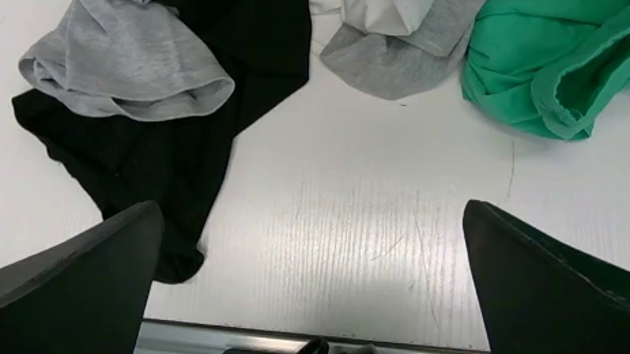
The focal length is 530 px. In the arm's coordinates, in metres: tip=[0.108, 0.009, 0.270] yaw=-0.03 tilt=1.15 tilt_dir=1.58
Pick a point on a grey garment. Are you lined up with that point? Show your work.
Grey garment: pixel (120, 56)
Spot straight below the gripper: (349, 265)
Gap right in the image ≈ -0.178 m
Gap up in the image ≈ 0.164 m
Image right, in the arm's axes = (cos(yaw), sin(yaw)) = (cos(-0.03), sin(-0.03)) = (1.000, -0.030)
Image up, in the arm's axes = (-sin(yaw), cos(yaw)) = (0.030, 1.000)
Move = gap right * image right + gap up * image up = -0.178 * (1.000, -0.030) + 0.164 * (0.030, 1.000) = (-0.173, 0.169) m
Goal = tip + move = (0.108, 0.009) + (-0.173, 0.169) = (-0.065, 0.178) m
Distance to move = sqrt((-0.173)^2 + 0.169^2) = 0.242 m
Lined up (within 0.02 m)? 0.242 >= 0.02, so no
